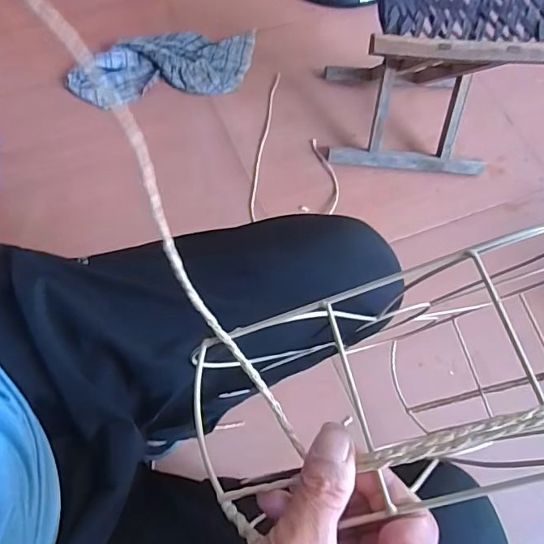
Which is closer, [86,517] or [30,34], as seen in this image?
[86,517]

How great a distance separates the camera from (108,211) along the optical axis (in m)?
0.925

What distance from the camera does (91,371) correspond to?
346 mm

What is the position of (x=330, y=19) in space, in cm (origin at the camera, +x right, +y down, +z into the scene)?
(13.2, -58.1, 110.2)

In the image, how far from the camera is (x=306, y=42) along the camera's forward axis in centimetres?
107.9

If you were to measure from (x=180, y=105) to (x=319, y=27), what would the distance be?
1.265 ft

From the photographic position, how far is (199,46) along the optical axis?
1.029 metres

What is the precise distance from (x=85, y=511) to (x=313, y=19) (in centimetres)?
110.2

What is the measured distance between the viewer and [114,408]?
0.357 m

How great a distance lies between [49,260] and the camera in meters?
0.364

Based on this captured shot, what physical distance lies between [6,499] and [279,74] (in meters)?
0.984

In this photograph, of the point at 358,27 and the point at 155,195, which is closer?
the point at 155,195

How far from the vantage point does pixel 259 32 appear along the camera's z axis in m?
1.123

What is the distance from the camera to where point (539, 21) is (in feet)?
2.480

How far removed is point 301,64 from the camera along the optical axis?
106.0 cm

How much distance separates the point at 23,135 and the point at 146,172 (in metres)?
0.794

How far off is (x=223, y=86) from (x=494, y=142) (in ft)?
1.907

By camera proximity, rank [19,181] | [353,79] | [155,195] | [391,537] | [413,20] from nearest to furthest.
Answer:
1. [391,537]
2. [155,195]
3. [413,20]
4. [19,181]
5. [353,79]

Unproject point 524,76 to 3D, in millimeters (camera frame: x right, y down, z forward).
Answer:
(574, -447, 1128)

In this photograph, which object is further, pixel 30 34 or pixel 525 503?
pixel 30 34

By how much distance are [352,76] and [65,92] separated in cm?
61.7

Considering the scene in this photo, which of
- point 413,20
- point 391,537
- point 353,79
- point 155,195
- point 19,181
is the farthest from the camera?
point 353,79

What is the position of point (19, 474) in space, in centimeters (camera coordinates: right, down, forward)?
(-16.1, 12.9, 30.0)
